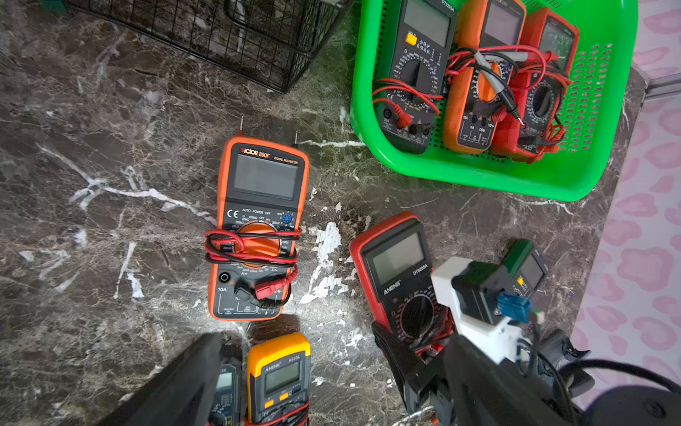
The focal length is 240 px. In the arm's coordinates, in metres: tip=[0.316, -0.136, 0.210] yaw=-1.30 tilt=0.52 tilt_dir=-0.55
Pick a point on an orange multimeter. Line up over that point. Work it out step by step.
Orange multimeter: at (252, 255)
Spot straight below the gripper: (273, 250)
Error right in the image: about -0.020 m
Error up in the image: about -0.001 m
Image right, in the arm's axes = (cos(yaw), sin(yaw)) = (cos(-1.30), sin(-1.30)) = (0.267, -0.964)
Image up, in the arm's axes = (-sin(yaw), cos(yaw)) = (0.964, 0.267)
Move = error right * image right + error up * image up = -0.020 * (0.267, -0.964) + (-0.001) * (0.964, 0.267) = (-0.006, 0.019) m
New position = tip + move = (0.316, -0.136) + (-0.006, 0.019) = (0.310, -0.117) m
Distance to move = sqrt((-0.006)^2 + 0.019^2) = 0.01992 m
Lined up already (within 0.02 m)? 0.01992 < 0.02, so yes
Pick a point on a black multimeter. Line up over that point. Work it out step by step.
Black multimeter: at (415, 40)
Spot straight below the gripper: (273, 250)
Error right in the image: about 0.158 m
Error up in the image: about 0.204 m
Image right, in the arm's axes = (cos(yaw), sin(yaw)) = (cos(-1.30), sin(-1.30)) = (0.267, -0.964)
Image up, in the arm's axes = (-sin(yaw), cos(yaw)) = (0.964, 0.267)
Move = error right * image right + error up * image up = 0.158 * (0.267, -0.964) + 0.204 * (0.964, 0.267) = (0.239, -0.098) m
New position = tip + move = (0.316, -0.136) + (0.239, -0.098) = (0.555, -0.234) m
Distance to move = sqrt(0.239^2 + (-0.098)^2) = 0.258 m
Lined up already (within 0.02 m)? 0.258 >= 0.02, so no
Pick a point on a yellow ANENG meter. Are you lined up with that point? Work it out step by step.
Yellow ANENG meter: at (277, 369)
Spot straight below the gripper: (273, 250)
Error right in the image: about 0.003 m
Error up in the image: about -0.127 m
Image right, in the arm's axes = (cos(yaw), sin(yaw)) = (cos(-1.30), sin(-1.30)) = (0.267, -0.964)
Image up, in the arm's axes = (-sin(yaw), cos(yaw)) = (0.964, 0.267)
Move = error right * image right + error up * image up = 0.003 * (0.267, -0.964) + (-0.127) * (0.964, 0.267) = (-0.122, -0.037) m
New position = tip + move = (0.316, -0.136) + (-0.122, -0.037) = (0.194, -0.173) m
Distance to move = sqrt((-0.122)^2 + (-0.037)^2) = 0.127 m
Lined up (within 0.02 m)? 0.127 >= 0.02, so no
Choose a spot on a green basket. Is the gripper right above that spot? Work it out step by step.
Green basket: at (561, 178)
Spot straight below the gripper: (273, 250)
Error right in the image: about 0.384 m
Error up in the image: about 0.065 m
Image right, in the arm's axes = (cos(yaw), sin(yaw)) = (cos(-1.30), sin(-1.30)) = (0.267, -0.964)
Image up, in the arm's axes = (-sin(yaw), cos(yaw)) = (0.964, 0.267)
Move = error right * image right + error up * image up = 0.384 * (0.267, -0.964) + 0.065 * (0.964, 0.267) = (0.165, -0.353) m
New position = tip + move = (0.316, -0.136) + (0.165, -0.353) = (0.481, -0.489) m
Distance to move = sqrt(0.165^2 + (-0.353)^2) = 0.390 m
Lined up (within 0.02 m)? 0.390 >= 0.02, so no
